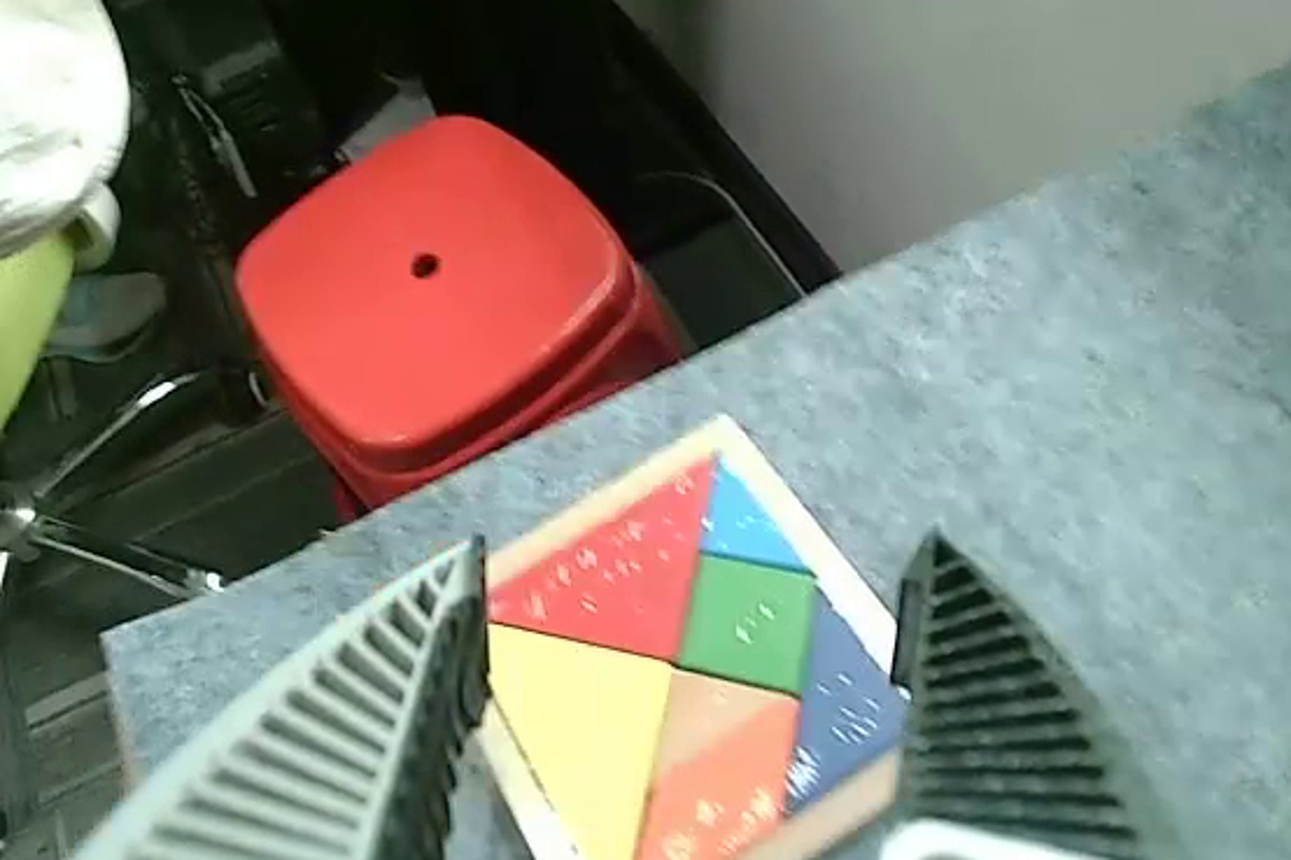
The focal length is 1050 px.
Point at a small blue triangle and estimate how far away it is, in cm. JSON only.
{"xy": [744, 532], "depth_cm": 27.7}
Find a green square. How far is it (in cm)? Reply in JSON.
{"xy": [749, 618], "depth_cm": 26.9}
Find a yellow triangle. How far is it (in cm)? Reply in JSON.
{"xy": [583, 705], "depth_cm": 26.4}
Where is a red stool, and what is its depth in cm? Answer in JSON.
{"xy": [443, 299], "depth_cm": 57.2}
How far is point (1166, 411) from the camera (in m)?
0.286
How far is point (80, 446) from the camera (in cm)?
116.1
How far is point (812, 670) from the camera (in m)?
0.263
